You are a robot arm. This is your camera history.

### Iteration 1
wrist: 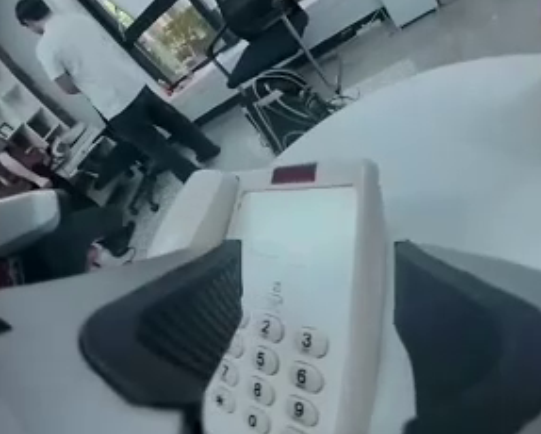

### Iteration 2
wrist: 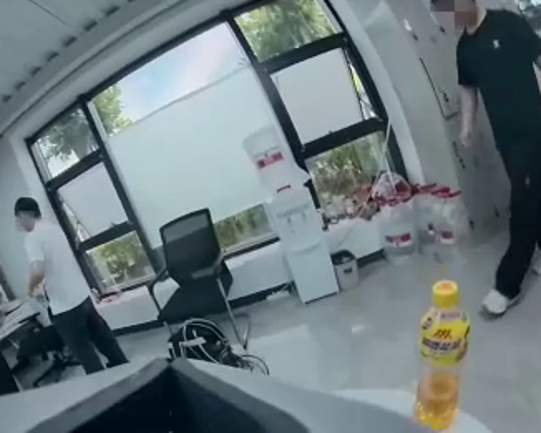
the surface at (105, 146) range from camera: 211 cm.
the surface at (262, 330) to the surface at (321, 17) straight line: 278 cm.
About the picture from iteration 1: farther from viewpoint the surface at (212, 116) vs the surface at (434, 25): The surface at (212, 116).
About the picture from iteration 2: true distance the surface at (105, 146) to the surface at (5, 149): 125 cm.
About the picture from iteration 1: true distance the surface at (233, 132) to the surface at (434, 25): 160 cm.
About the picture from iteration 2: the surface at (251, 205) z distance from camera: 241 cm.
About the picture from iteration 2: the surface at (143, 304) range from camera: 210 cm.
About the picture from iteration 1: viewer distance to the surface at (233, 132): 213 cm.
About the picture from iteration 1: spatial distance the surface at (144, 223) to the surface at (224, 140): 95 cm.
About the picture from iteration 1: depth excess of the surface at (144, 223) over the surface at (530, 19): 165 cm.
